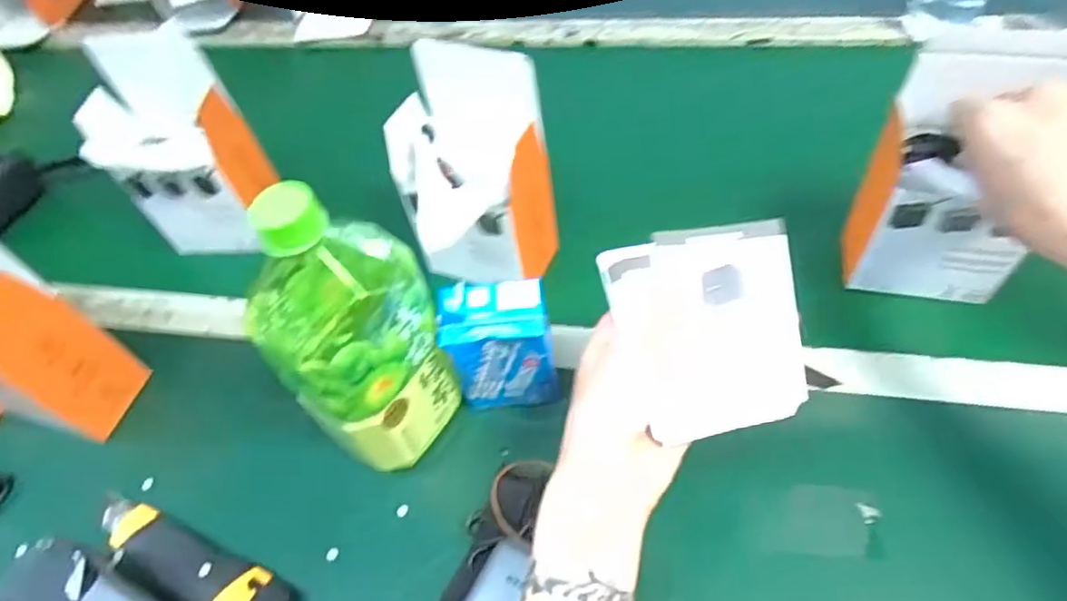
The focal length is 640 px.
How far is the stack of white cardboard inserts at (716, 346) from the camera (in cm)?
34.4
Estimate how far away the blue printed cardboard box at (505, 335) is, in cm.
42.9
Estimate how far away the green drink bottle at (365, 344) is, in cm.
38.0
